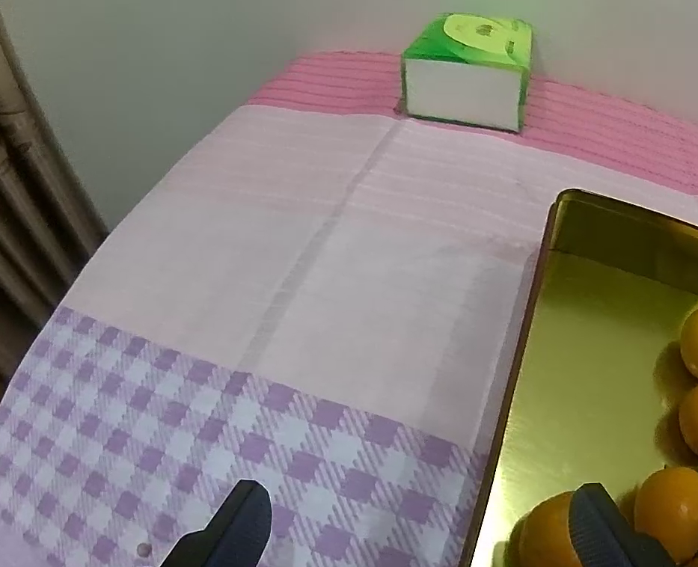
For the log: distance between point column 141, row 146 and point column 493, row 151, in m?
0.653 m
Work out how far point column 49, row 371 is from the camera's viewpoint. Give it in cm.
24.4 cm
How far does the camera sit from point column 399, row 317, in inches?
9.1 in
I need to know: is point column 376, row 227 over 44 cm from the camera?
no
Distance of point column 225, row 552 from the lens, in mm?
80 mm
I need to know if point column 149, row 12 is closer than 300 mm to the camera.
no
